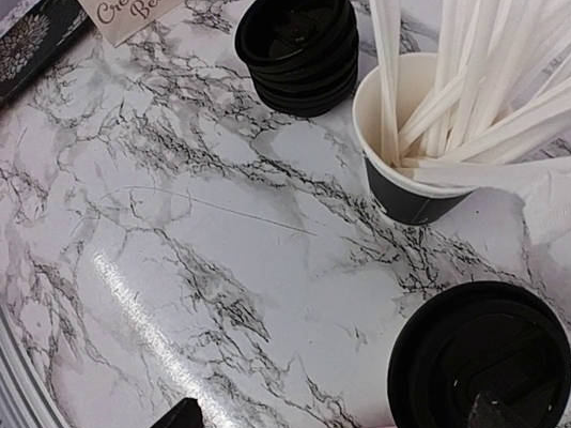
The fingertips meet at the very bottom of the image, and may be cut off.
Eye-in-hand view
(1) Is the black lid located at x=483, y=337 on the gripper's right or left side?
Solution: right
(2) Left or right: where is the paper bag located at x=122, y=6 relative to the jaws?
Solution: left
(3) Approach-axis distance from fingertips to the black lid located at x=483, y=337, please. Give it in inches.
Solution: 1.8
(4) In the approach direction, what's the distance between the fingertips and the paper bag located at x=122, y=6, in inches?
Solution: 13.1
